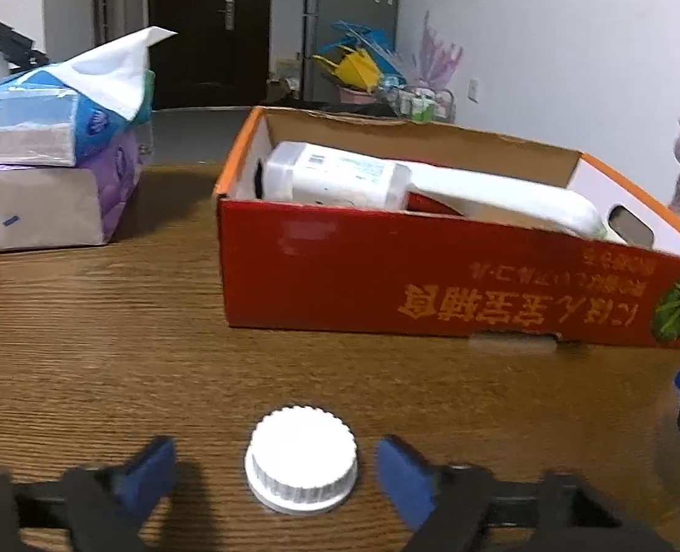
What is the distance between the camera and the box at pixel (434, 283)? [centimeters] about 22.2 cm
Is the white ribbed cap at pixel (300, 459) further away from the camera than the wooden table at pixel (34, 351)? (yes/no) no
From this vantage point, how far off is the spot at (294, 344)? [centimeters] about 22.5 cm
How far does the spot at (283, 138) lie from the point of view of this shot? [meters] about 0.402 m
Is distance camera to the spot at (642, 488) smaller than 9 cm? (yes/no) no
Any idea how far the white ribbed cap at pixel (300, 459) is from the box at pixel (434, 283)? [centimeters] about 11.1 cm
